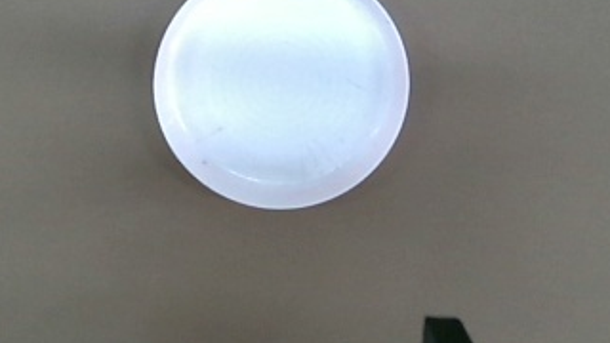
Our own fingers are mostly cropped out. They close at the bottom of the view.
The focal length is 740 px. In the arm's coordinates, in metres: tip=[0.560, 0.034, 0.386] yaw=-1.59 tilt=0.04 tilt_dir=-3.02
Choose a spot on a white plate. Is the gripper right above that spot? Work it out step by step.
White plate: at (281, 82)
Where the gripper would land: (239, 65)
Gap right in the image ≈ 0.031 m
Gap up in the image ≈ -0.013 m
Image right, in the arm's axes = (cos(yaw), sin(yaw)) = (cos(-1.59), sin(-1.59)) = (-0.019, -1.000)
Image up, in the arm's axes = (-sin(yaw), cos(yaw)) = (1.000, -0.019)
Move = gap right · image right + gap up · image up = 0.031 · (-0.019, -1.000) + (-0.013) · (1.000, -0.019) = (-0.014, -0.031) m
Target = tip + move = (0.560, 0.034) + (-0.014, -0.031) = (0.546, 0.003) m
Distance to move = √((-0.014)² + (-0.031)²) = 0.034 m
Lined up (within 0.02 m)? 0.034 ≥ 0.02, so no
